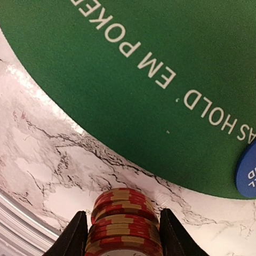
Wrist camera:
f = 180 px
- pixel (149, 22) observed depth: 8 cm
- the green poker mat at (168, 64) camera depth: 9 cm
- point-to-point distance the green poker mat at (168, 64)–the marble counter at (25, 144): 10 cm
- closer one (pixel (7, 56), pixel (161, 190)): pixel (7, 56)
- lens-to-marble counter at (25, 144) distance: 10 cm
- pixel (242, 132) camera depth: 10 cm
